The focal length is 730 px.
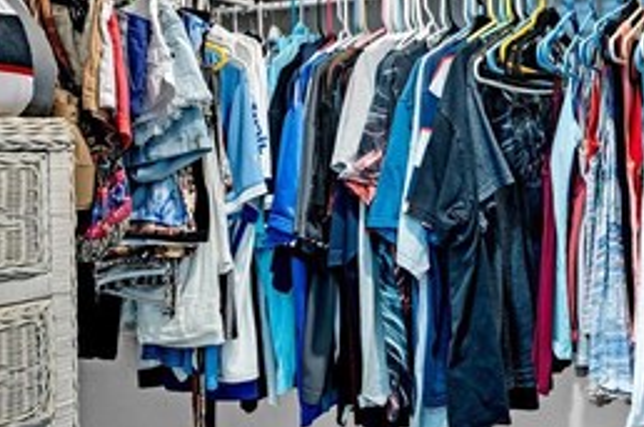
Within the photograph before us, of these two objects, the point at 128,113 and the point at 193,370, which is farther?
the point at 193,370

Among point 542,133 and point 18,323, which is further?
point 542,133

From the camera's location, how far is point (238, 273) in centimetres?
161

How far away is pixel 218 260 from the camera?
5.07 feet

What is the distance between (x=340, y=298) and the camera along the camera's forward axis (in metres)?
1.60

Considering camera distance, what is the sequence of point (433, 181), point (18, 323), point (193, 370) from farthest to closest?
point (193, 370)
point (433, 181)
point (18, 323)

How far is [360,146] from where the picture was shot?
4.94 ft

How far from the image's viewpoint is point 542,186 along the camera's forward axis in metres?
1.43

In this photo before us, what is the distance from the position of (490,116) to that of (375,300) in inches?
17.7

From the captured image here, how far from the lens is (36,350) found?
1170mm

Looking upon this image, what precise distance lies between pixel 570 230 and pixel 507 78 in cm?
33

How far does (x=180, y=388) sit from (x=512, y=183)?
911 mm

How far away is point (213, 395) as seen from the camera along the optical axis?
1.67 meters

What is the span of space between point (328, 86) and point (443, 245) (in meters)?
0.46

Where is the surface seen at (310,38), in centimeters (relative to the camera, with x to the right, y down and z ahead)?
(-2, -43, 178)

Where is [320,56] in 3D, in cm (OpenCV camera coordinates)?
(0, -36, 166)

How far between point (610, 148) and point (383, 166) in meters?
0.45

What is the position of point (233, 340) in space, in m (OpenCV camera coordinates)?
(-0.17, 0.26, 1.59)

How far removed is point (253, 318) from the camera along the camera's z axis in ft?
5.41

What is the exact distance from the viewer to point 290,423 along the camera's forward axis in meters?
2.54

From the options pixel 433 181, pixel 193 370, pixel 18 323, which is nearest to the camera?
pixel 18 323

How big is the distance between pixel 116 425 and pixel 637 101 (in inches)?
64.6

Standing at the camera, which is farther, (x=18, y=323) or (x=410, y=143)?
(x=410, y=143)
